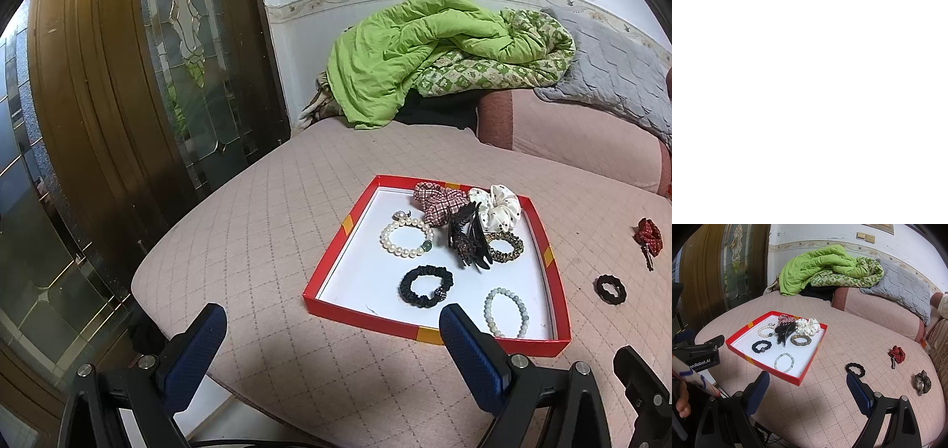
* **depth at the red dotted scrunchie at (x=897, y=356):** 31.1 cm
* **larger camera distance the tray at (x=806, y=370) or the green quilt at (x=820, y=267):** the green quilt
* **farther from lens, the spot at (x=807, y=327) or the spot at (x=786, y=411):** the spot at (x=807, y=327)
* **viewer distance to the spot at (x=765, y=345):** 30.2 cm
